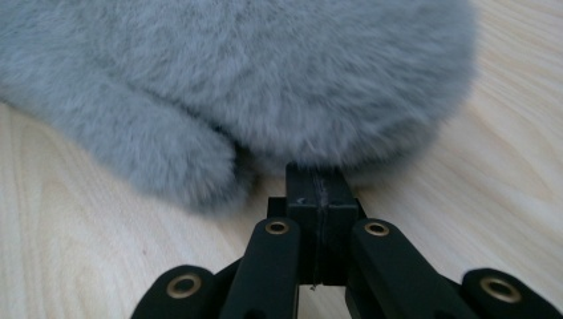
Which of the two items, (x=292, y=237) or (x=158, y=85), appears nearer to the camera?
(x=292, y=237)

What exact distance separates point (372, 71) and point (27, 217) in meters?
0.161

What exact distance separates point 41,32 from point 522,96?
20.6 cm

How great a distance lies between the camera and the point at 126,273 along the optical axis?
0.381 feet

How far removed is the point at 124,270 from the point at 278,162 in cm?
8.1

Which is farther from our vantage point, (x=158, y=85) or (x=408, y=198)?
(x=408, y=198)

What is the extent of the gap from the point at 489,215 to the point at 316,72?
95 mm

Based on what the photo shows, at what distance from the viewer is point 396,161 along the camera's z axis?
0.105m

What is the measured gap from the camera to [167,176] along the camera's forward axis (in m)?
0.082

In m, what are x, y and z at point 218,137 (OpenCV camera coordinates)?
(-0.019, -0.006, 0.086)

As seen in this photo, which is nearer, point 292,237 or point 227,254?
point 292,237

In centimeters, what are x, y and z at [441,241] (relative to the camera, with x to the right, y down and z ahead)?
(6.3, 3.2, 11.2)

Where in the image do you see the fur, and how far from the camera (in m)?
(266, 85), 0.081 m

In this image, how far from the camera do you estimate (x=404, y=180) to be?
12.5cm

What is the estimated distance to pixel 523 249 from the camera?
10.8cm

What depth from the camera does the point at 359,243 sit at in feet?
0.212

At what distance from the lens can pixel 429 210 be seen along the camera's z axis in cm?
11.8

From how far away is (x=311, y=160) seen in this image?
8.7 cm
